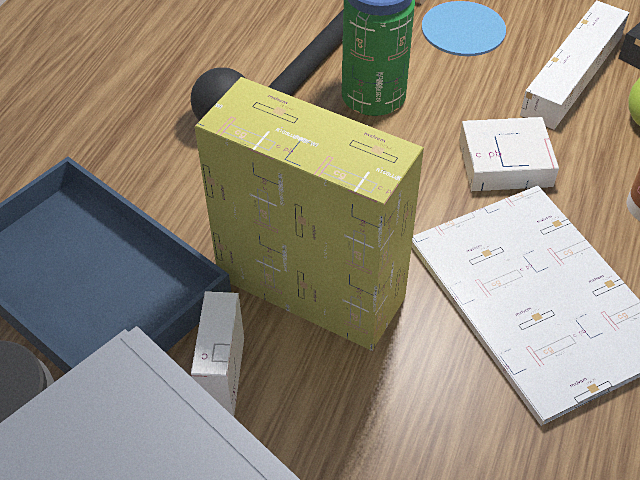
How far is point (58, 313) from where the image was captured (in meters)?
0.797

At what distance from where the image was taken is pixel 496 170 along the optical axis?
34.29 inches

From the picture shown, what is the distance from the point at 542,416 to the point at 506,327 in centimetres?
8.8

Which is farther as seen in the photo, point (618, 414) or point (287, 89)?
point (287, 89)

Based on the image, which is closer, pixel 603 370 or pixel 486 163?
pixel 603 370

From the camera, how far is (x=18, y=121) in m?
0.958

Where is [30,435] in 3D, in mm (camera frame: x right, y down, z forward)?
(-158, 107, 484)

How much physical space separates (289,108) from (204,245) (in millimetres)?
215

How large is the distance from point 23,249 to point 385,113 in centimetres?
39.6

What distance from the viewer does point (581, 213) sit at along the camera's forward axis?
874mm

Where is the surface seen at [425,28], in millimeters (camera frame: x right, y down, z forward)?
(125, -250, 1050)

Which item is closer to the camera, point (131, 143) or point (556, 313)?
point (556, 313)

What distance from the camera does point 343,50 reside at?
0.920 meters

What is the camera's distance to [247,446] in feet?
1.571

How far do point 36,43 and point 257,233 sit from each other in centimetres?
47.2

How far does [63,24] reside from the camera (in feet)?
3.487

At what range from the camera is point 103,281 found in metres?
0.820

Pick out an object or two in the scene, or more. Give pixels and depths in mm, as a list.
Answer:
- box (508,154): 884 mm
